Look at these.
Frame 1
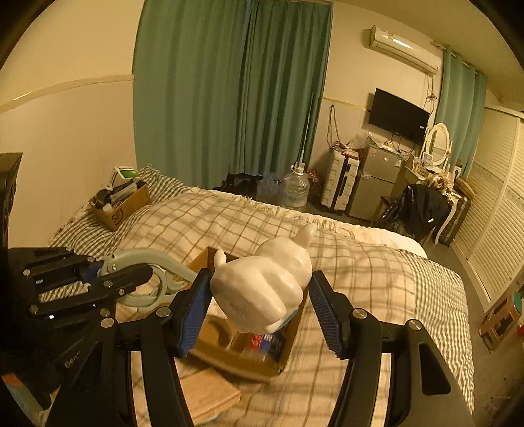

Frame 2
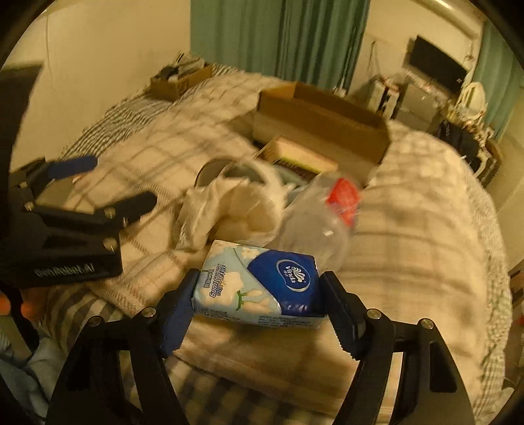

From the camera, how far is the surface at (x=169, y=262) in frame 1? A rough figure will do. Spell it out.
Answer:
one hundred seventy-three millimetres
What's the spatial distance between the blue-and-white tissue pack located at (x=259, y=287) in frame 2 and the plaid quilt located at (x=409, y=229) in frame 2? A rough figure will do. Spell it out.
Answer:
one hundred sixty-eight millimetres
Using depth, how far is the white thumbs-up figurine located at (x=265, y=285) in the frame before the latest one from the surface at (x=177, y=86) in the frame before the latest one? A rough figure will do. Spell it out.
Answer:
one thousand four hundred seven millimetres
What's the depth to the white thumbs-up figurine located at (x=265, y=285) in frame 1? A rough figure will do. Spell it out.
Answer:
ninety millimetres
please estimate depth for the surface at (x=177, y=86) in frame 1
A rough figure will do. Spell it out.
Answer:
one thousand twenty-three millimetres
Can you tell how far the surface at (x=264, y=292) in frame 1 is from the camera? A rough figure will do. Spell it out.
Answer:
eighty-seven millimetres
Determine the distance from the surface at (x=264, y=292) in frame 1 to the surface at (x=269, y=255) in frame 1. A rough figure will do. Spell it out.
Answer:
twenty-four millimetres
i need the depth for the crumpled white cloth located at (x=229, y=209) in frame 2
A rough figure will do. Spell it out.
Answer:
one hundred forty-five millimetres
